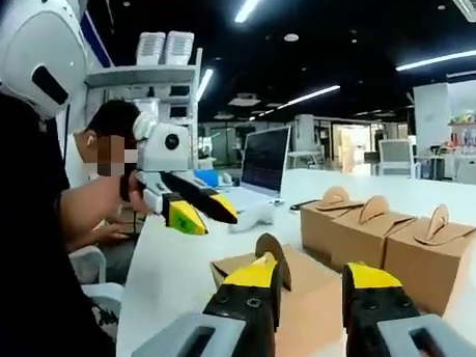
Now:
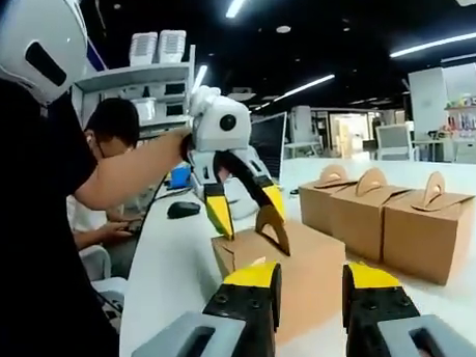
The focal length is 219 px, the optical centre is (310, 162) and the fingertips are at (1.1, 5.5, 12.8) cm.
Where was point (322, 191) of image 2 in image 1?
[324, 214]
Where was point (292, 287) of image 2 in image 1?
[291, 321]
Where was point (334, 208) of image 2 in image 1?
[335, 234]
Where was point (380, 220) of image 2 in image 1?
[381, 252]
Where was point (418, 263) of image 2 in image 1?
[417, 296]
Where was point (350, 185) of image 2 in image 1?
[352, 208]
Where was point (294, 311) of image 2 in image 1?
[290, 341]
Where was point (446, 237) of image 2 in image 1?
[447, 273]
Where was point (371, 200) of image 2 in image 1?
[374, 229]
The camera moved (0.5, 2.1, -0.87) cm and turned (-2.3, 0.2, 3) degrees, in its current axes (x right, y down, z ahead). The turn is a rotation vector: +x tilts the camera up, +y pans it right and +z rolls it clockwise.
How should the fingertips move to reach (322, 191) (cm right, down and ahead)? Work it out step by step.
In image 1: (324, 214)
Lens distortion: too large to triangulate
Estimated depth ≈ 35.2 cm
Right of the camera = (x − centre x) × depth ÷ focal length = (322 − 310) × 35.2 ÷ 219 = 1.9 cm
Down from the camera = (y − centre y) × depth ÷ focal length = (191 − 162) × 35.2 ÷ 219 = 4.7 cm
From the fingertips = (right, down, depth) − fingertips = (1.9, 4.7, 35.2) − (1.1, 5.5, 12.8) = (0.8, -0.8, 22.4) cm
Between the fingers? no
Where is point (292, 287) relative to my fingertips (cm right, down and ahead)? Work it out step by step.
In image 1: (291, 321)
Lens distortion: too large to triangulate
Estimated depth ≈ 14.5 cm
Right of the camera ≈ -1.3 cm
Down from the camera ≈ 9.4 cm
From the fingertips = (right, down, depth) − fingertips = (-1.3, 9.4, 14.5) − (1.1, 5.5, 12.8) = (-2.4, 3.9, 1.7) cm
Between the fingers? no
